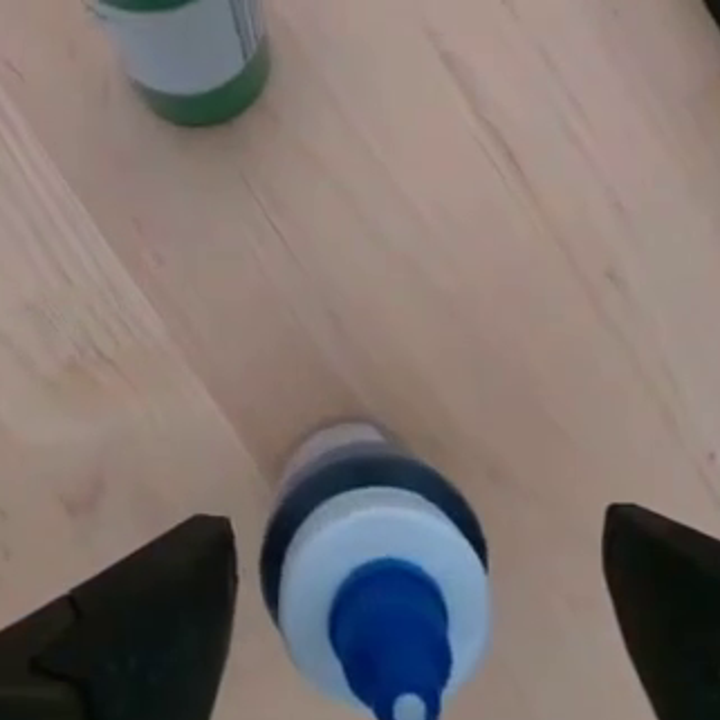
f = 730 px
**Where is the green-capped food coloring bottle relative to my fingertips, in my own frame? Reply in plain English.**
It's 4.1 cm left, 7.0 cm up and 5.7 cm forward.

